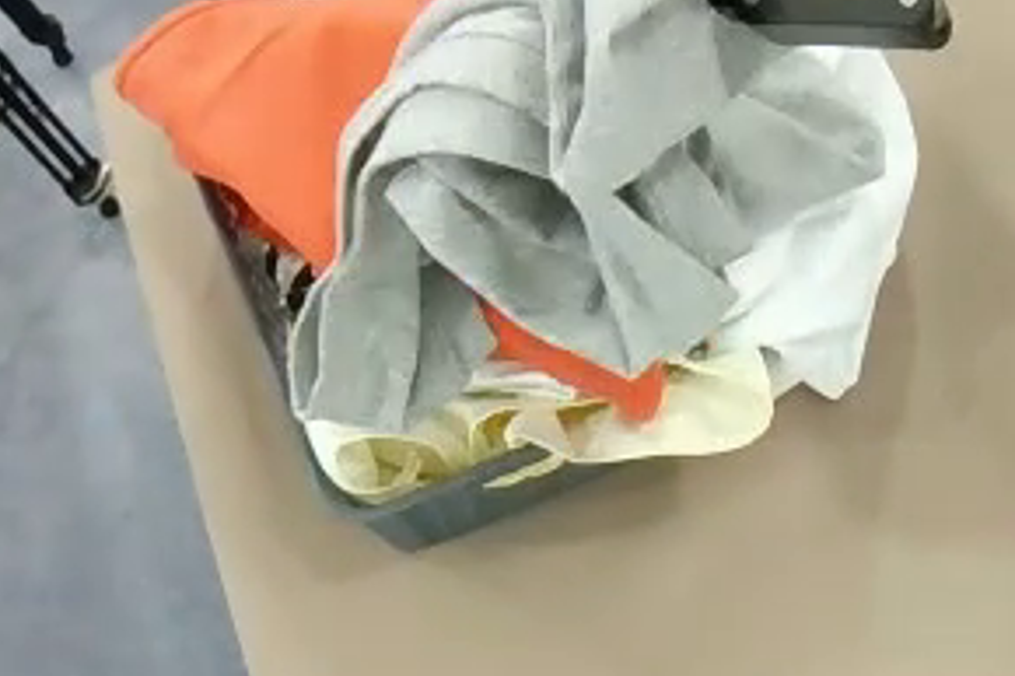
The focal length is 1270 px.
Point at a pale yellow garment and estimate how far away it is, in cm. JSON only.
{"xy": [715, 411], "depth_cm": 52.5}
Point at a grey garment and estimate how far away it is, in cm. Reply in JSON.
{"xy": [575, 141], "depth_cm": 33.5}
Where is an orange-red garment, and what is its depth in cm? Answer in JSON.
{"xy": [250, 78], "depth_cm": 54.5}
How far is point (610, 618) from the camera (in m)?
0.652
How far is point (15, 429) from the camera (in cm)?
169.9
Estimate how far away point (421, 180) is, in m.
0.386
